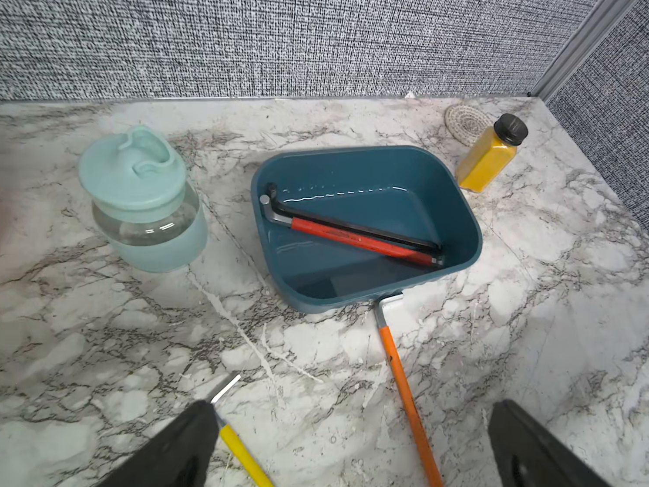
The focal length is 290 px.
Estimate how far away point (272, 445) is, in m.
0.25
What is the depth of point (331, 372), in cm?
28.4
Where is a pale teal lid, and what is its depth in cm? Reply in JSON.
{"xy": [131, 169], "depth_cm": 20.7}
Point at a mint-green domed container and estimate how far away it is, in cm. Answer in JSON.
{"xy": [149, 216], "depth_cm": 21.9}
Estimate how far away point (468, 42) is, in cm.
52.2
